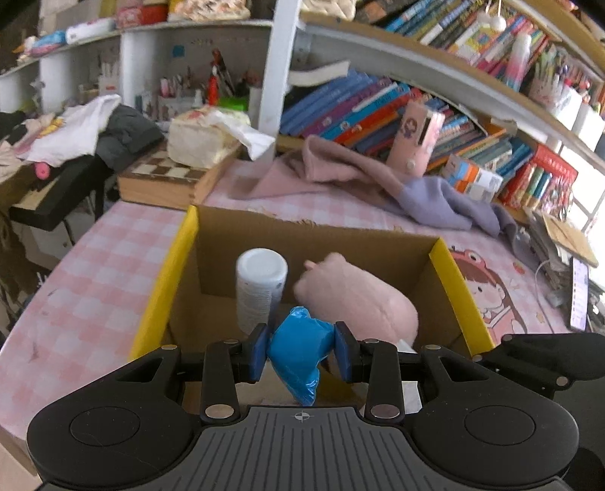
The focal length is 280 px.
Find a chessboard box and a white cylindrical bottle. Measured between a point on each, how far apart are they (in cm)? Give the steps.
Chessboard box: at (166, 178), depth ≈ 37.2 cm
White cylindrical bottle: at (261, 287), depth ≈ 17.8 cm
Offset in the image plane ≈ 22.6 cm
Depth offset = 37.2 − 17.8 = 19.4 cm
Distance = √(offset in the image plane² + depth offset²) = √(22.6² + 19.4²) = 29.8 cm
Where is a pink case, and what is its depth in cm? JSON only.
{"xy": [416, 140], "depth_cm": 48.4}
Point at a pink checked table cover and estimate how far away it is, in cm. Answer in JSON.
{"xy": [95, 272], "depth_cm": 28.3}
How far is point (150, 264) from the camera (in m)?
0.313
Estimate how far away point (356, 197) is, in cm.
52.2
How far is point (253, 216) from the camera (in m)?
0.230
